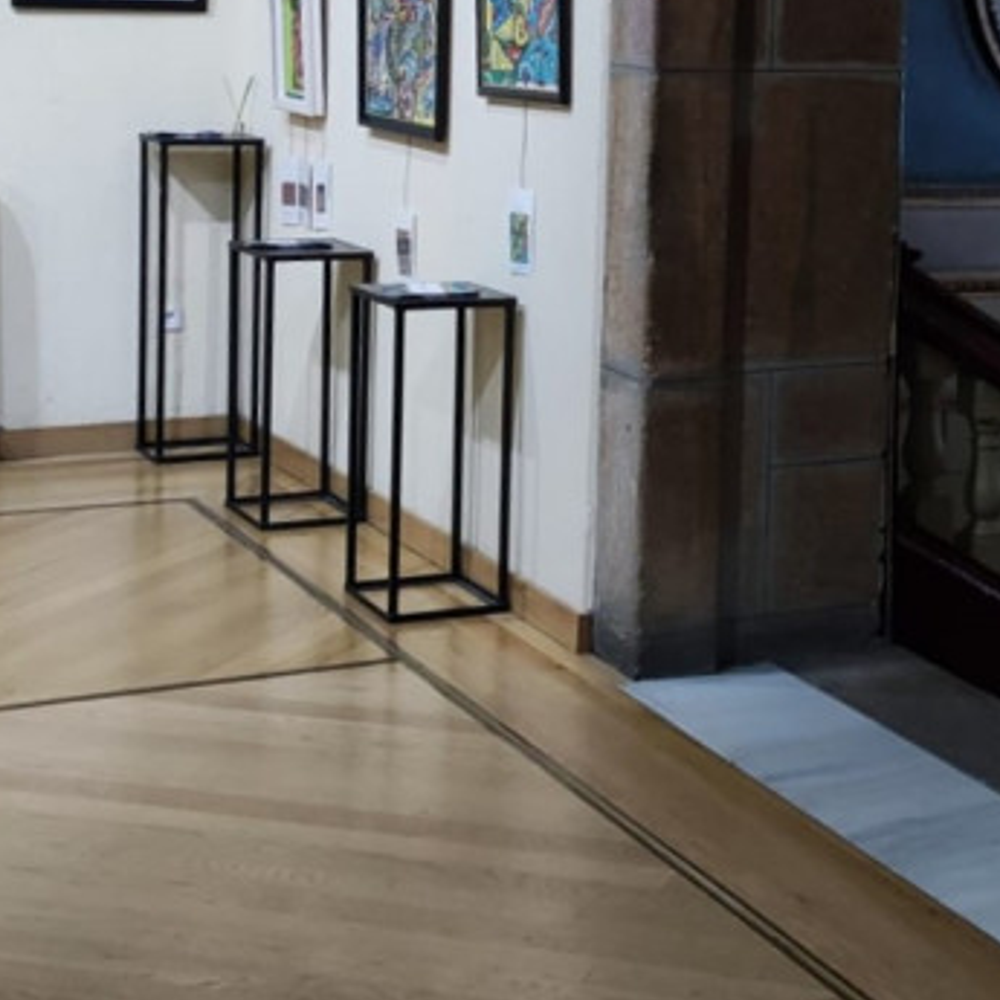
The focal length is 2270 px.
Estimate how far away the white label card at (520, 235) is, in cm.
544.5
